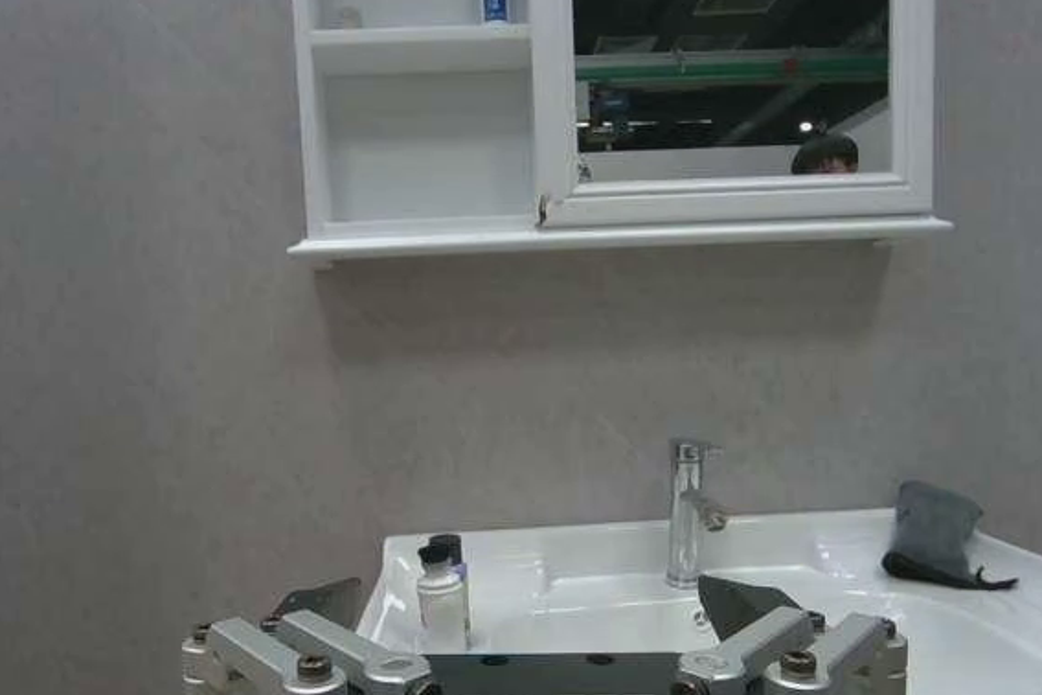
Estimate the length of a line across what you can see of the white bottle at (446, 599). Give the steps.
Physical size ≈ 4.0 cm
Opposite edges: (419, 603), (464, 597)
Size in the image = sqrt((464 - 419)^2 + (603 - 597)^2) = 45 px
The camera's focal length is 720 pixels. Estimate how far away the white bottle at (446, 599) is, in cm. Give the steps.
Depth = focal length * physical size / size in the image = 720 * 4.0 / 45 = 64.0 cm
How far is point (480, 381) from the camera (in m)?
0.988
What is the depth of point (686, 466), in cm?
91.0
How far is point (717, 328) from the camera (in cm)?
99.2
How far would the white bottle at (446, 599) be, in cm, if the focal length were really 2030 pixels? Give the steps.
Depth = focal length * physical size / size in the image = 2030 * 4.0 / 45 = 180.4 cm
